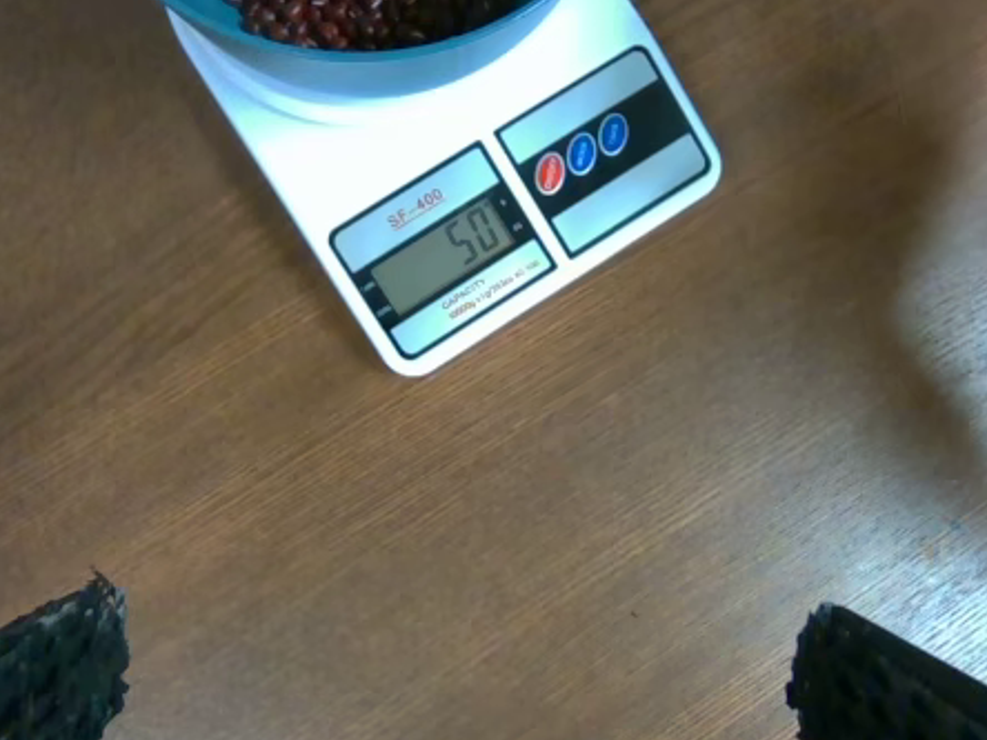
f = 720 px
Would the gripper still be short of the scale at column 467, row 190 after advancing 28 centimetres in the direction it points? Yes or no?
no
With a tolerance of 2.9 centimetres, is the gripper pointed at the scale at column 467, row 190? Yes or no?
yes
